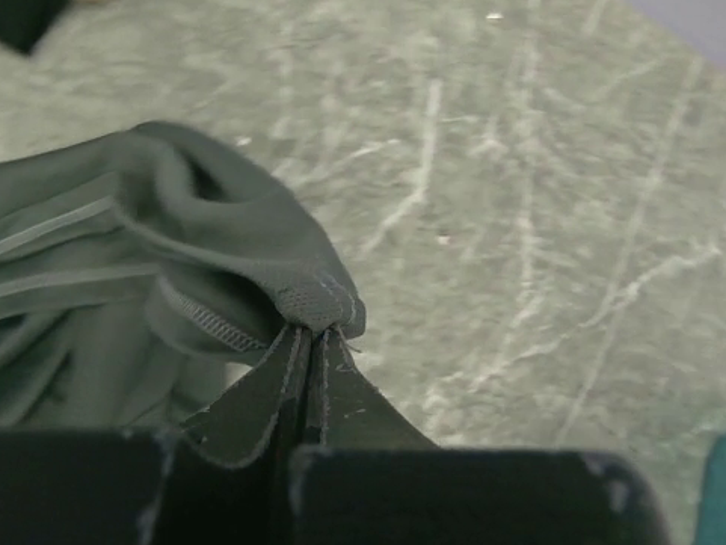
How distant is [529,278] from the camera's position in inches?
20.48

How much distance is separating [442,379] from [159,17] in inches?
13.12

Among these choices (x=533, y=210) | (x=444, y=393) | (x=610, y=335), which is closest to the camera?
(x=444, y=393)

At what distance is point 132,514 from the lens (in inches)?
1.26

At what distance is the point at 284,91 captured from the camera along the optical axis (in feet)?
1.34

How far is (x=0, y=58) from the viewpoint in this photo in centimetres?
32.5

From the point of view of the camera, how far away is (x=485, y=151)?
496 mm

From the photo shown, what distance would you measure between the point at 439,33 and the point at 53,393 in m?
0.38

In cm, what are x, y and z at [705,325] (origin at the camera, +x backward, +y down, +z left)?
(-64.4, 5.6, -36.7)

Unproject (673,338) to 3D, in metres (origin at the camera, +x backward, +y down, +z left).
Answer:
(-0.618, 0.068, -0.320)

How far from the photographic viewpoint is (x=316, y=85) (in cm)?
42.1

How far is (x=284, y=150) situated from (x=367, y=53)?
0.10 meters

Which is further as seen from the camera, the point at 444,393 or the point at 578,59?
the point at 578,59

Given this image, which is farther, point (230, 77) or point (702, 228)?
point (702, 228)

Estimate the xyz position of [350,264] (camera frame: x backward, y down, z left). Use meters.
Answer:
(-0.435, -0.006, 0.009)

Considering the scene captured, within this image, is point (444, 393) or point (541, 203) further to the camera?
point (541, 203)

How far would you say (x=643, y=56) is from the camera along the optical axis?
595mm

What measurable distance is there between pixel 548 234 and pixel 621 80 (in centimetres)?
18.2

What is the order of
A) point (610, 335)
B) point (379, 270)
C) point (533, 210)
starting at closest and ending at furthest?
1. point (379, 270)
2. point (533, 210)
3. point (610, 335)

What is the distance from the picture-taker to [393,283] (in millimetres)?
454

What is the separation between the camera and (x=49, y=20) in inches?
12.95

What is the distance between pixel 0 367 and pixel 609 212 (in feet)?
1.69

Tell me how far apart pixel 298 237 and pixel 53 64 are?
0.845 feet
